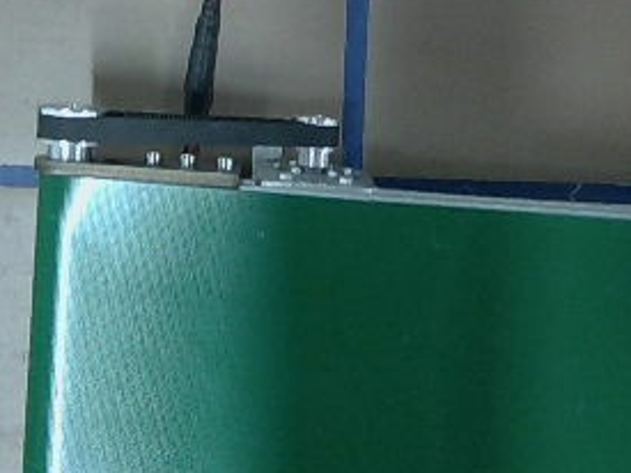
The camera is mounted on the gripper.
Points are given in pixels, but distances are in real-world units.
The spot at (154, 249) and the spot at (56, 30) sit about 4.9in from each other.
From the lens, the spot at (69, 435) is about 17.1in away.
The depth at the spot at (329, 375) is 17.1in.
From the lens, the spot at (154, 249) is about 16.6in away.
